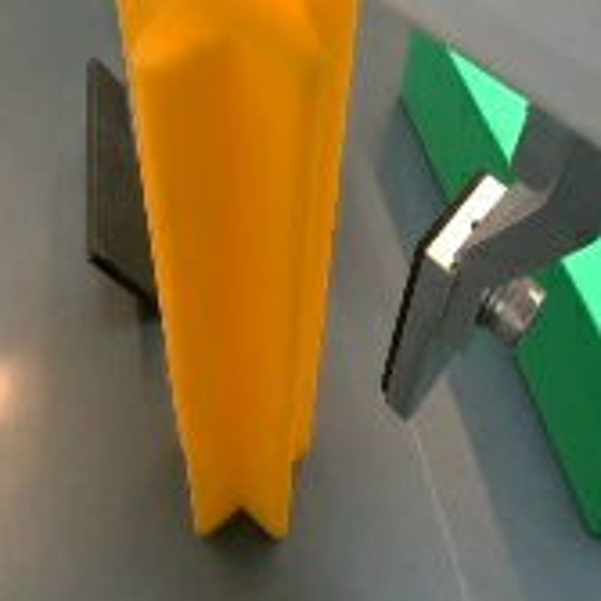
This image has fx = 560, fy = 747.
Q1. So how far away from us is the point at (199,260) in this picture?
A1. Approximately 13.2cm

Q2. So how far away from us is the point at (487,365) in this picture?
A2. Approximately 26.3cm

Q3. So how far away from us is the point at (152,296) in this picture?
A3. Approximately 25.5cm

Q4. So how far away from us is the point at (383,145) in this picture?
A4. Approximately 34.1cm

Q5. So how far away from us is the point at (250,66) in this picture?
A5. Approximately 10.7cm

